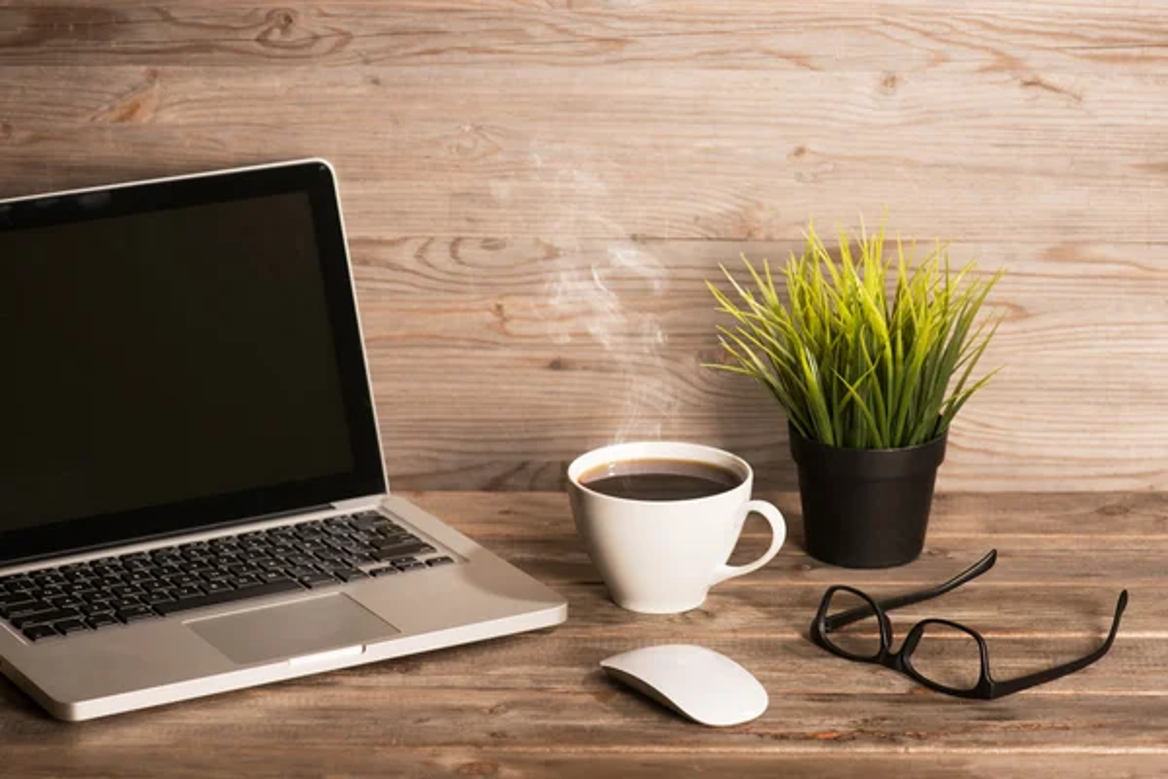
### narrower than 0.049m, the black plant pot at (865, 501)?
No

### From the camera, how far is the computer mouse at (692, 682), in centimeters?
127.6cm, roughly.

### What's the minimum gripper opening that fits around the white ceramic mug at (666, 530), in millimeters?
I'd say 125mm.

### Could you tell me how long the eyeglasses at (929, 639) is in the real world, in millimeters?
Approximately 168mm.

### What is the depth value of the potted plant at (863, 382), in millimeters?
1445mm, roughly.

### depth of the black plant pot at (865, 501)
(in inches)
It's roughly 57.4in from the lens.

